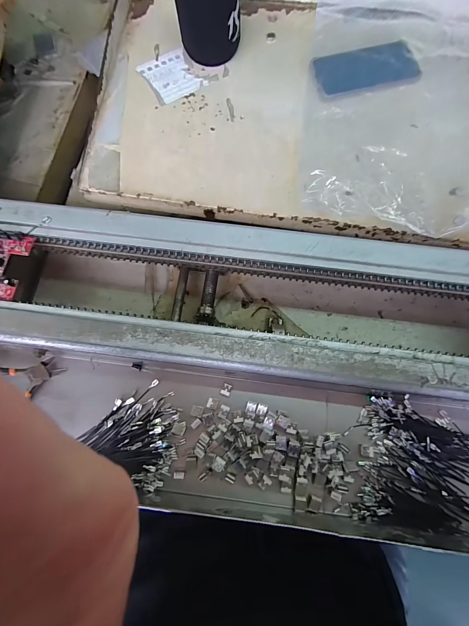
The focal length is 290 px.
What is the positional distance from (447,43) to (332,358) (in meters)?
0.551

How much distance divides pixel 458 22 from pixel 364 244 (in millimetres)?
413

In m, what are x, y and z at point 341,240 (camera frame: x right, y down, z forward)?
(0.144, -0.098, 0.395)

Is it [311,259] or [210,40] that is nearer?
[311,259]

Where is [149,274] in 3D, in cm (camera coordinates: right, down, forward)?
(-14.5, -6.6, 50.0)

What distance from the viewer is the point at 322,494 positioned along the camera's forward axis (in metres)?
0.365

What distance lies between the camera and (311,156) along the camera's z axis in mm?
435

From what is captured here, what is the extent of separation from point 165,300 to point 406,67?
52.7 cm

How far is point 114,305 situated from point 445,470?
20.61 inches

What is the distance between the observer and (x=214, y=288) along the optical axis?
1.523 ft

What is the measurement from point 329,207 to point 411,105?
224 millimetres

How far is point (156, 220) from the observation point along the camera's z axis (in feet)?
1.320

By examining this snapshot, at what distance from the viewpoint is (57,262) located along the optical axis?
519mm

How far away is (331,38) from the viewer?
46.9 cm

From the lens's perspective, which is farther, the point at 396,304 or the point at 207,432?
the point at 396,304

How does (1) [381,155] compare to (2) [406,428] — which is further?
(1) [381,155]

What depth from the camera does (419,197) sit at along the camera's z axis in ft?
1.392

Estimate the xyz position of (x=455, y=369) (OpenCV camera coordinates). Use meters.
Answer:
(0.263, 0.067, 0.348)

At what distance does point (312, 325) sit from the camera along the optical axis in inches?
18.96

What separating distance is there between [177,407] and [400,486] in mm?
294

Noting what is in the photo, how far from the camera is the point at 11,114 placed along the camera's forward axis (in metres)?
0.608
